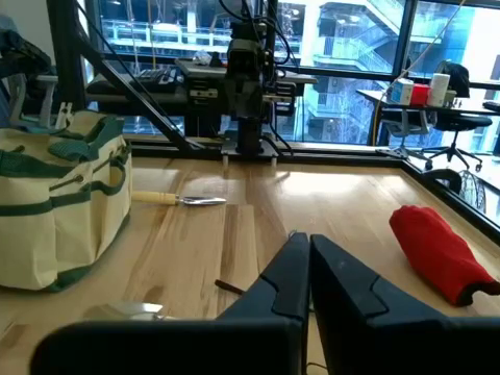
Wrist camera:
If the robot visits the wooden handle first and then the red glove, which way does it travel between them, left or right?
right

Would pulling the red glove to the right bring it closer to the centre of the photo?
no

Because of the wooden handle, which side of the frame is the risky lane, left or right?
left

